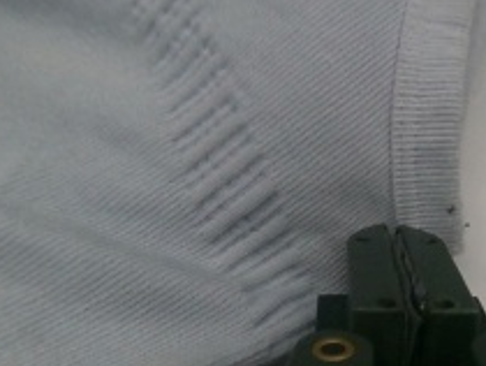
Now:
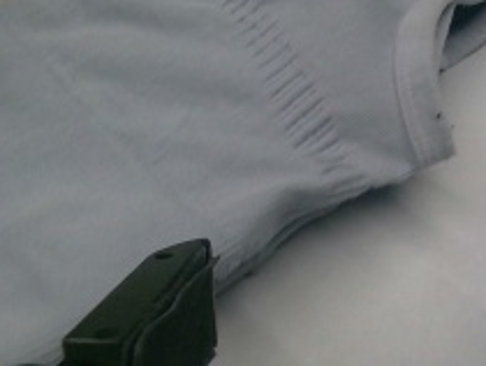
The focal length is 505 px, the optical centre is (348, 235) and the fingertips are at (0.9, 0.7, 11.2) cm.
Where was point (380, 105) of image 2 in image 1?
[364, 170]
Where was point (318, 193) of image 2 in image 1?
[240, 359]
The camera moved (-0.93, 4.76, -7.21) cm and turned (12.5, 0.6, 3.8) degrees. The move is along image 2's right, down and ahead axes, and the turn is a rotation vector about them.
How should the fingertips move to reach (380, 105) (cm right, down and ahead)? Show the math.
Same point in image 1: (364, 170)
Lens distortion: small
With the camera's turn undone = (364, 170) rotated by (-12.5, -0.6, -3.8) degrees = (358, 280)
Shift in y = 280 − 105 = 175 px
Pixels from centre = 280 − 235 = 45 px
Depth = (focal length × move down − pixels from centre × move ahead) / shift = (505 × 4.76 − 45 × (-7.21)) / 175 = (2403.8 − (-324.45)) / 175 = 2728.25 / 175 = 15.6 cm
Right of the camera = (x − centre x) × depth / focal length = (380 − 348) × 15.6 / 505 = 1.0 cm
Down from the camera = (y − centre y) × depth / focal length = (105 − 235) × 15.6 / 505 = -4.0 cm
Offset = (right, down, depth) − fingertips = (1.0, -4.0, 15.6) − (0.9, 0.7, 11.2) = (0.1, -4.7, 4.4) cm
Between the fingers? no
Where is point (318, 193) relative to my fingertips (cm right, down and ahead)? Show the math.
Same point in image 1: (240, 359)
Lens distortion: small
With the camera's turn undone = (240, 359) rotated by (-12.5, -0.6, -3.8) degrees = (238, 493)
Shift in y = 493 − 193 = 300 px
Pixels from centre = 493 − 235 = 258 px
Depth = (focal length × move down − pixels from centre × move ahead) / shift = (505 × 4.76 − 258 × (-7.21)) / 300 = (2403.8 − (-1860.18)) / 300 = 4263.98 / 300 = 14.2 cm
Right of the camera = (x − centre x) × depth / focal length = (318 − 348) × 14.2 / 505 = -0.8 cm
Down from the camera = (y − centre y) × depth / focal length = (193 − 235) × 14.2 / 505 = -1.2 cm
Offset = (right, down, depth) − fingertips = (-0.8, -1.2, 14.2) − (0.9, 0.7, 11.2) = (-1.7, -1.9, 3.0) cm
Between the fingers? no
